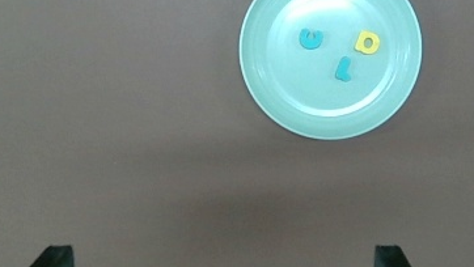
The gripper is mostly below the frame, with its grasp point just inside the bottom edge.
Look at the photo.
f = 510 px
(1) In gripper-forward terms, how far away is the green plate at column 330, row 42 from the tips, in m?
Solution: 0.412 m.
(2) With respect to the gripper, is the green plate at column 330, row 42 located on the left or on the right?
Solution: Right.
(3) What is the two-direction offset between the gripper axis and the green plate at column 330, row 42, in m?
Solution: Right 0.091 m / up 0.051 m.
